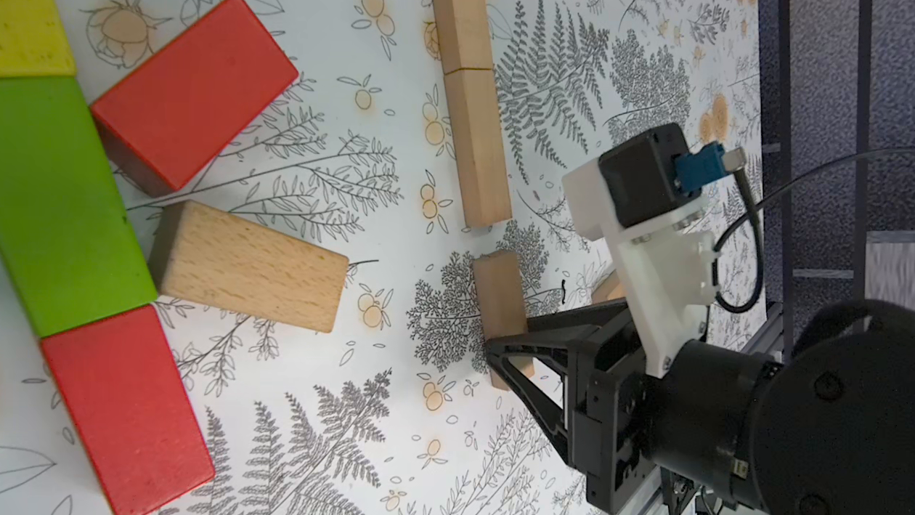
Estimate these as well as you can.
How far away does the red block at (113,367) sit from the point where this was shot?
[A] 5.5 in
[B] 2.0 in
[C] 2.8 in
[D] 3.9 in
A
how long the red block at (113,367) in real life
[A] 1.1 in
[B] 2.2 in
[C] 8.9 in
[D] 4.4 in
B
